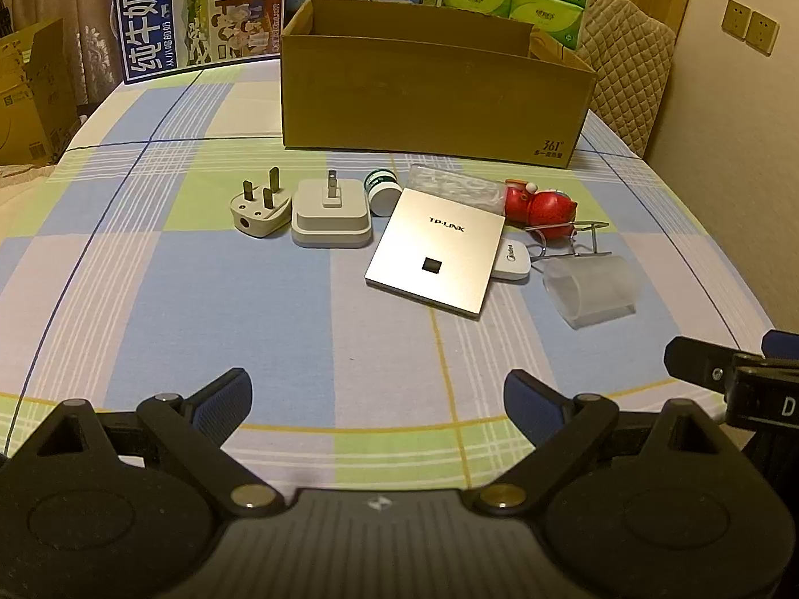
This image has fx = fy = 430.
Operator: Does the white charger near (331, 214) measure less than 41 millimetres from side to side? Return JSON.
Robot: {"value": false}
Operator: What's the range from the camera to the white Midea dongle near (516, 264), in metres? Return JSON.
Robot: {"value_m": 0.320}
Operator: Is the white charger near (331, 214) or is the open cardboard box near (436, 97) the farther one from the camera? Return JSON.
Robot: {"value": "open cardboard box"}
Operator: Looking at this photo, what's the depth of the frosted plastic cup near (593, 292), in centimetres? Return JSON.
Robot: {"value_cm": 29.2}
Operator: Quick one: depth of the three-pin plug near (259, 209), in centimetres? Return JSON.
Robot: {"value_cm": 33.2}
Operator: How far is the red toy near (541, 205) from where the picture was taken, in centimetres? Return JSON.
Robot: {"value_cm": 34.4}
